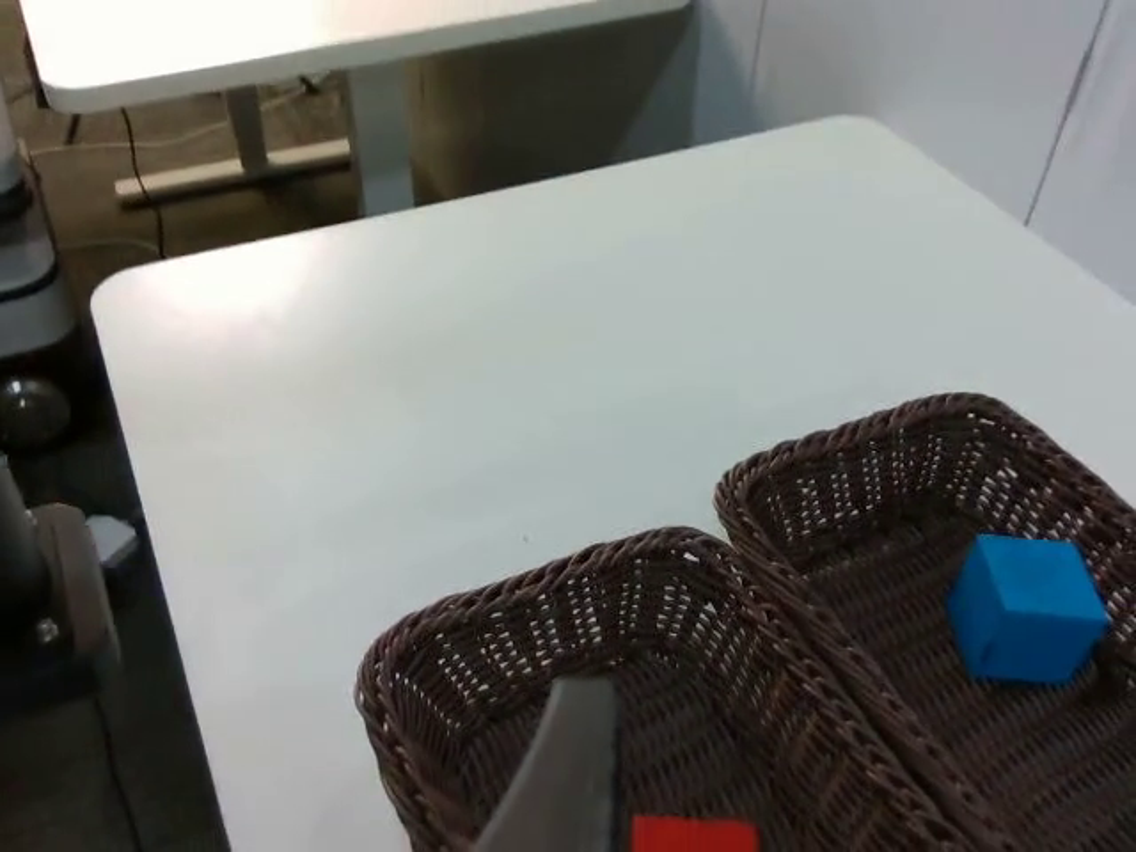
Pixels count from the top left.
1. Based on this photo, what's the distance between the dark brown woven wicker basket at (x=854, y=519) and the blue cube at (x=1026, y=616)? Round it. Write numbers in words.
twelve centimetres
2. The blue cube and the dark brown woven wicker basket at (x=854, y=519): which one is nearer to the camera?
the blue cube
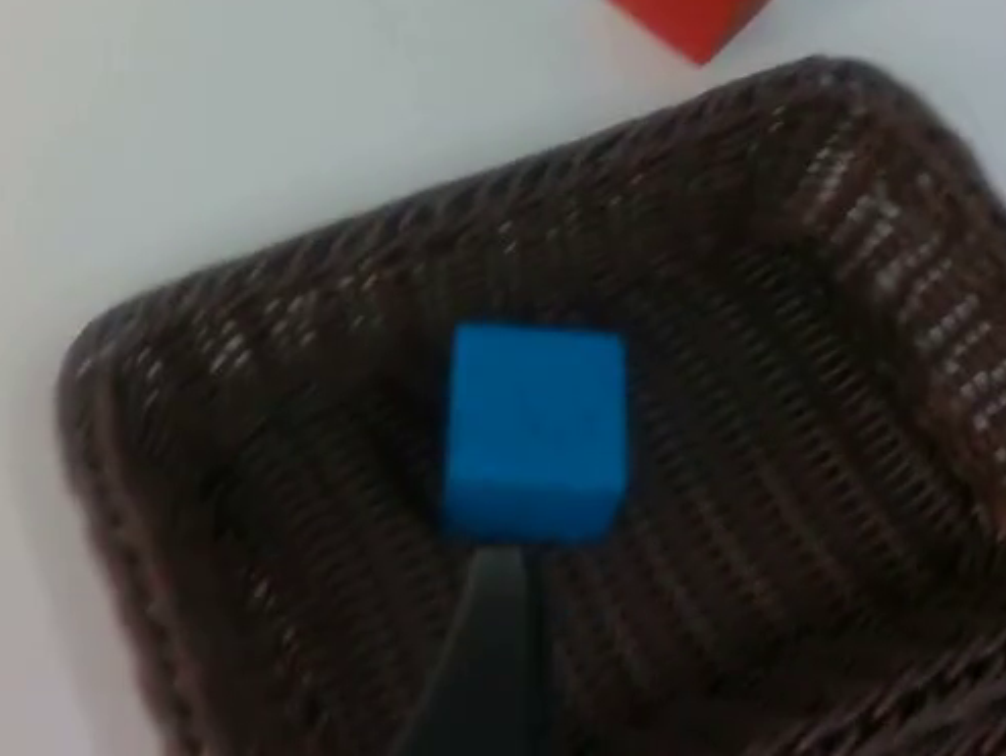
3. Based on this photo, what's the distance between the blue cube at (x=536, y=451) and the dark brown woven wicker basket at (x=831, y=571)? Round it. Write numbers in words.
twelve centimetres
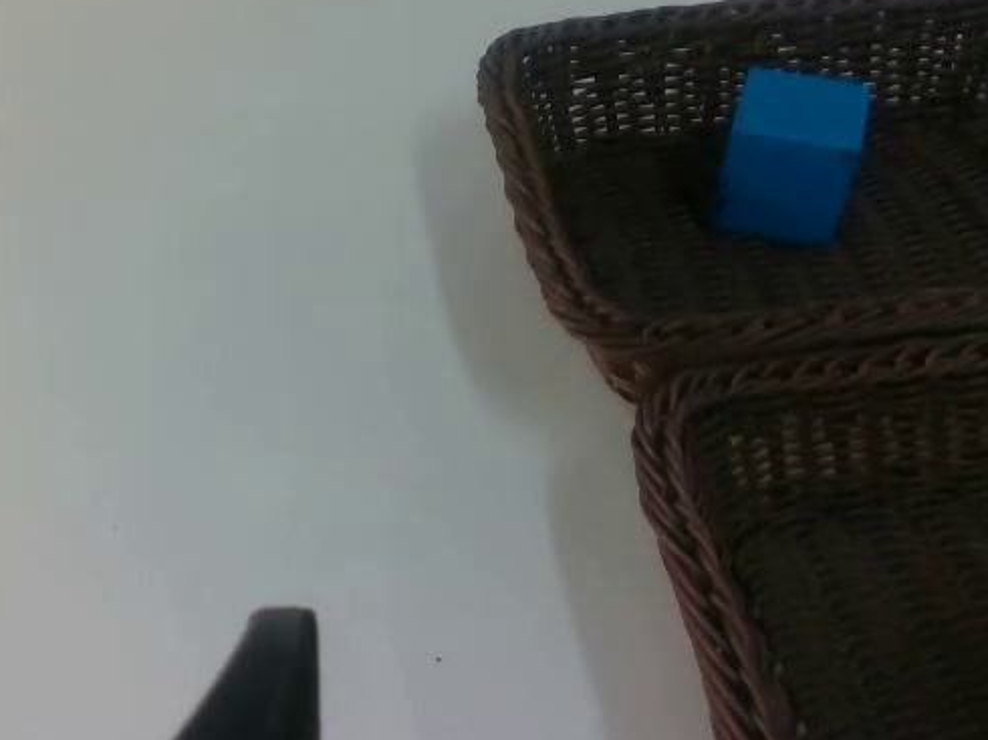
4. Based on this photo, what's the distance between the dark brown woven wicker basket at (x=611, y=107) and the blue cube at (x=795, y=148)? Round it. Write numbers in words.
nine centimetres
